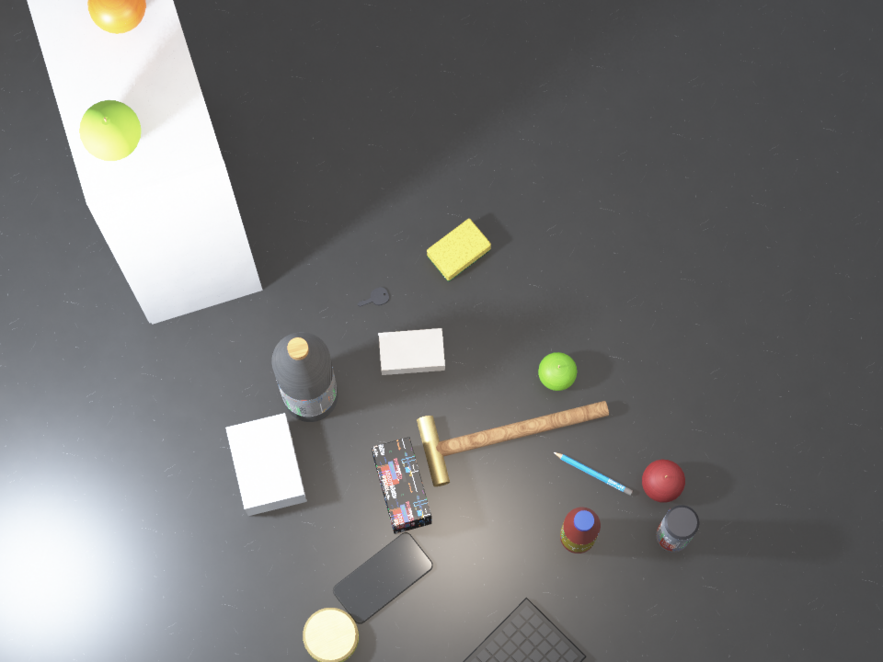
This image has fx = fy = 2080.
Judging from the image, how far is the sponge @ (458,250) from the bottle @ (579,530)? Roughly 0.52 meters
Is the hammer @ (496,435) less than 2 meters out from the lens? No
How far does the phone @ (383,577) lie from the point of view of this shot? Roughly 3.25 meters
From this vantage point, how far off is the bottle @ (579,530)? Roughly 3.14 meters
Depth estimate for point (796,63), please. Roughly 3.48 meters
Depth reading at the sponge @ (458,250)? Roughly 3.36 meters
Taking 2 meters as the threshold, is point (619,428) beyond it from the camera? Yes
